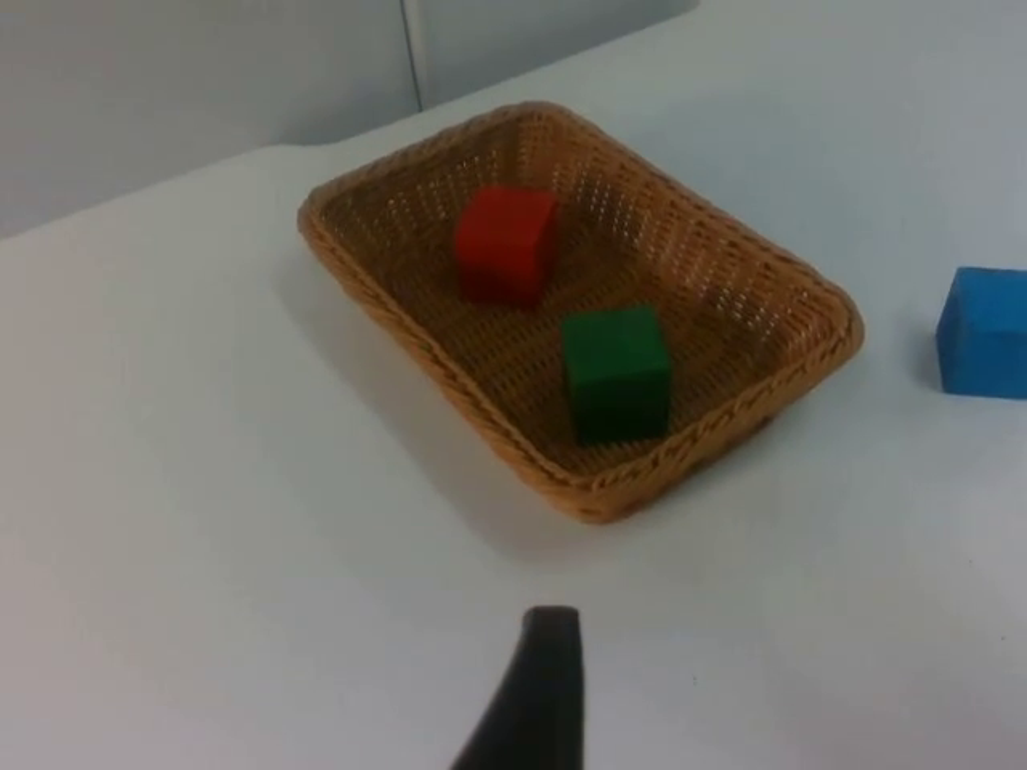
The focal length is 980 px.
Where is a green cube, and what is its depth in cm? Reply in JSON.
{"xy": [615, 352], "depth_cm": 48.6}
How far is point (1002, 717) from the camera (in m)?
0.411
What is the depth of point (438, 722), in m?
0.428
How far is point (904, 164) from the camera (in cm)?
67.5
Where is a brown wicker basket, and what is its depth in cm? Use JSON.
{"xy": [758, 328], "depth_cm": 53.8}
